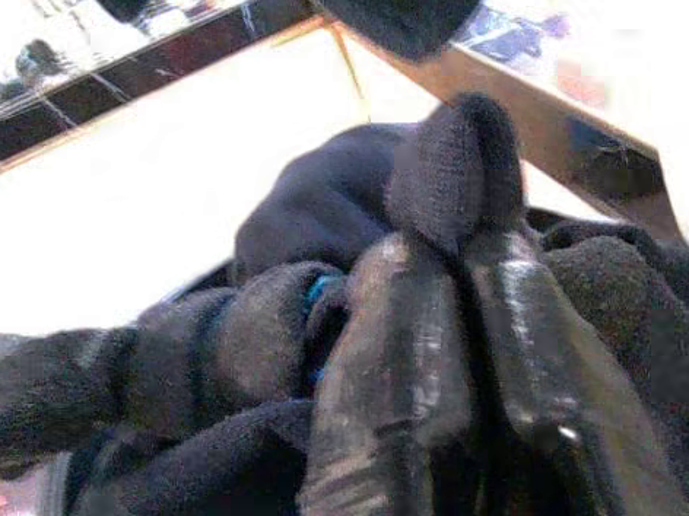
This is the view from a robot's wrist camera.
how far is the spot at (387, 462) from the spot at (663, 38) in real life Estimated: 152 mm.
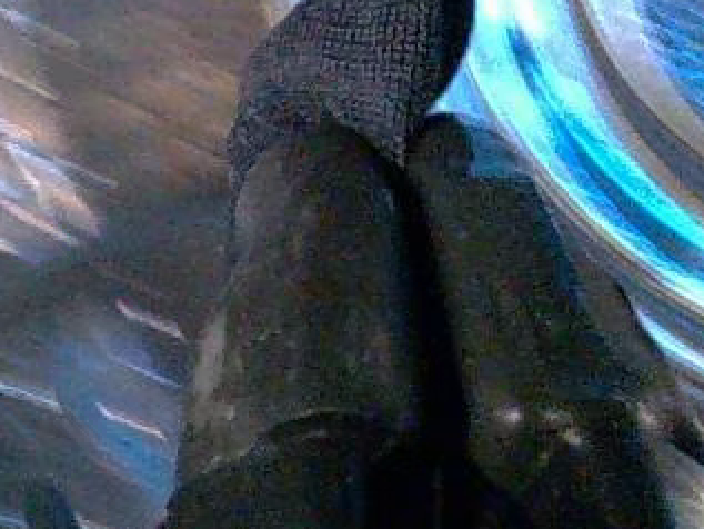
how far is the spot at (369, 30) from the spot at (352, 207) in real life Estimated: 23 mm.
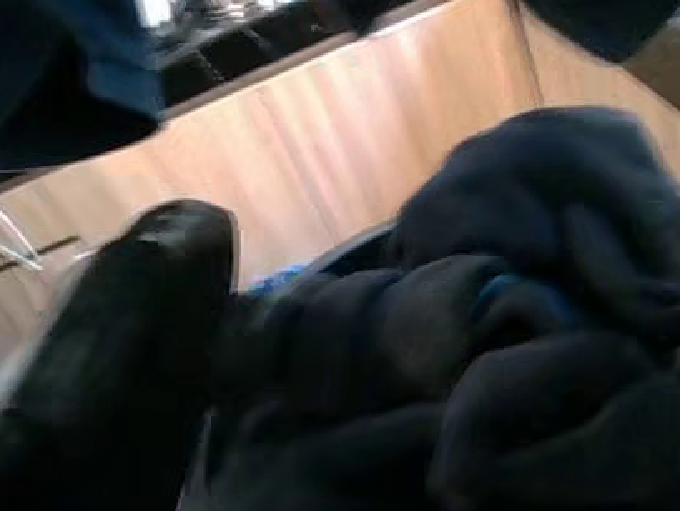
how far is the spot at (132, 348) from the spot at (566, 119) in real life Estimated: 95 mm.
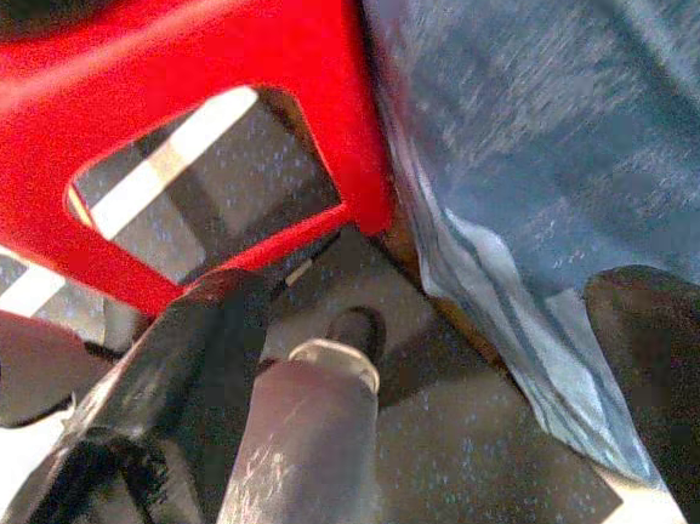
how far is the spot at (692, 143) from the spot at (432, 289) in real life Estimated: 392 mm.
